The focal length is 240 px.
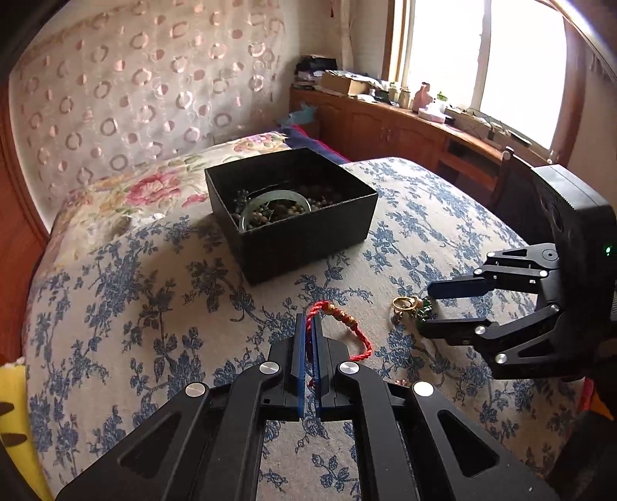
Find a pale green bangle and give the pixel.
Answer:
(276, 204)

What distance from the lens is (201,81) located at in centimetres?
130.1

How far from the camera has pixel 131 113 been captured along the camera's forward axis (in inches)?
44.38

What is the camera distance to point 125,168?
1359 mm

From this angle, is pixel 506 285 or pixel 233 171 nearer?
pixel 506 285

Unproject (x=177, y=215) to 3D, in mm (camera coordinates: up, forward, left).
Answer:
(57, 254, 160)

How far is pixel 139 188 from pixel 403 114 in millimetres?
1467

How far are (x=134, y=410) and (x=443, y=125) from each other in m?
1.65

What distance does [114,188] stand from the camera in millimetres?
845

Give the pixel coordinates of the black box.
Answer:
(292,215)

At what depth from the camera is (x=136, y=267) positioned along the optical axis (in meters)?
0.20

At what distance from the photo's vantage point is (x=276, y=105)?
1796 millimetres

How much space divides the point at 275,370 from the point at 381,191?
0.984 ft

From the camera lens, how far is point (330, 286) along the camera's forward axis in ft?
0.64

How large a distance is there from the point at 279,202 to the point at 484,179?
120.2 centimetres

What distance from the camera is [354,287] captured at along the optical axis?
197 millimetres

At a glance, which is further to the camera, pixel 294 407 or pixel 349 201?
pixel 349 201

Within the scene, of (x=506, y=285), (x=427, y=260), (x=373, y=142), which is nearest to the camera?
(x=506, y=285)

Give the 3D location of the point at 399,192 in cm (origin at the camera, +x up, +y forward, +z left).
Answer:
(10.2, 31.9, -13.3)
